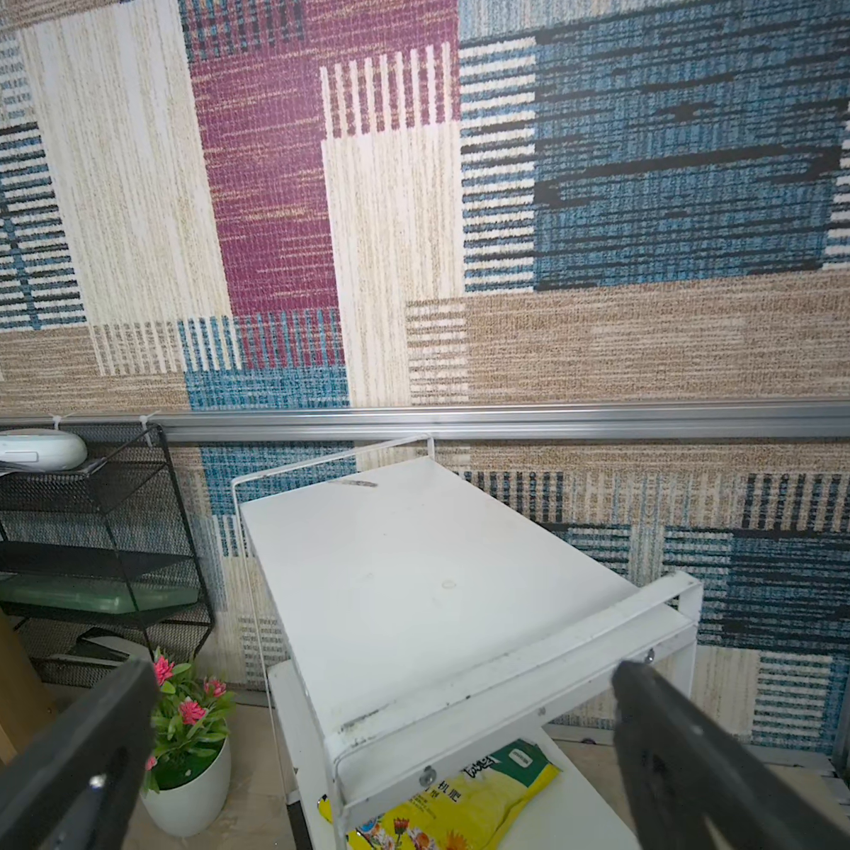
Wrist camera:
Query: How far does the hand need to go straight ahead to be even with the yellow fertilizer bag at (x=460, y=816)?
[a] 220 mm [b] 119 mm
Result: [b]
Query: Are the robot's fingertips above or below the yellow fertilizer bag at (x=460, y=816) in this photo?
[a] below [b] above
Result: [b]
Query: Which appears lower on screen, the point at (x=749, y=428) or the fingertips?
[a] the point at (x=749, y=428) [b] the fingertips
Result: [b]
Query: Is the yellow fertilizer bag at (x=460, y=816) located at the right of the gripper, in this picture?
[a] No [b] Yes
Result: [b]
